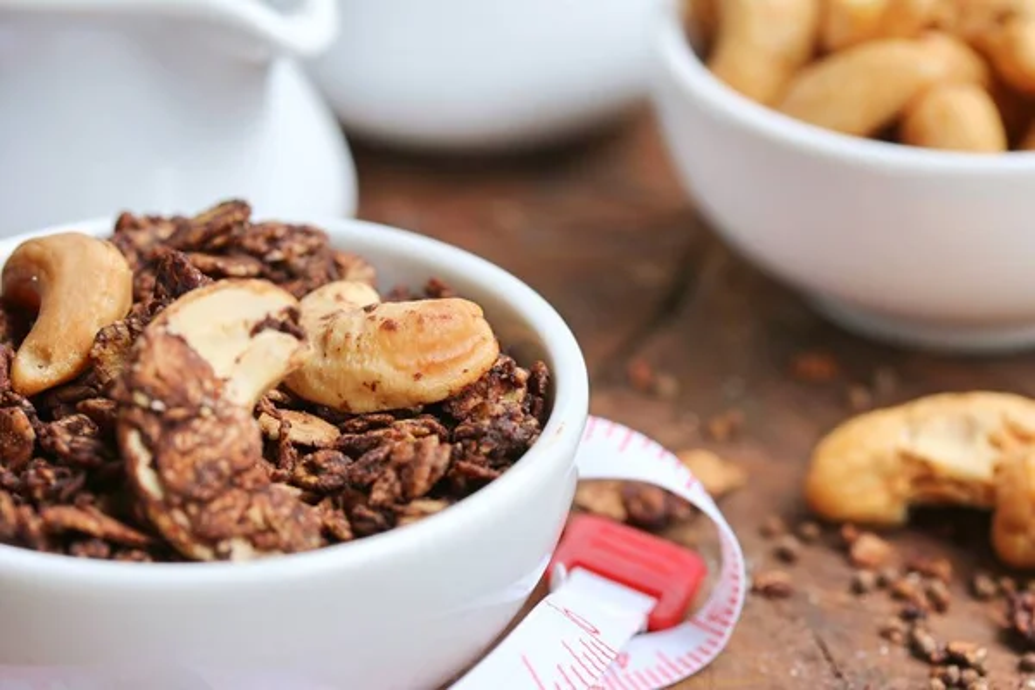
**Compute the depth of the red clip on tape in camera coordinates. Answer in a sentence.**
Relative to the camera, the red clip on tape sits at a depth of 25.5 cm.

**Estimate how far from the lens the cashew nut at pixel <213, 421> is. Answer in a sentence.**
The cashew nut at pixel <213, 421> lies at roughly 20.4 cm from the camera.

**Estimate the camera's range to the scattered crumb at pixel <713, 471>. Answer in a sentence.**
Measured from the camera, the scattered crumb at pixel <713, 471> is 28.1 cm away.

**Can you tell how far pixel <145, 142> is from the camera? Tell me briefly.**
Along the camera's viewing axis, pixel <145, 142> is 28.5 cm out.

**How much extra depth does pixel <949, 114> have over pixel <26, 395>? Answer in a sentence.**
Measured from the camera, pixel <949, 114> sits behind pixel <26, 395> by 6.9 cm.

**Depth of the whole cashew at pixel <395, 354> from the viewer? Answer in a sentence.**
The depth at the whole cashew at pixel <395, 354> is 22.1 cm.

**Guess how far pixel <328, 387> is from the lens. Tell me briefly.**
Looking through the camera, pixel <328, 387> is about 22.3 cm away.

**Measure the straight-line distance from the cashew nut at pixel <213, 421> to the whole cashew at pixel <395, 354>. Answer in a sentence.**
Measured in 3D, the distance from the cashew nut at pixel <213, 421> to the whole cashew at pixel <395, 354> is 2.3 cm.

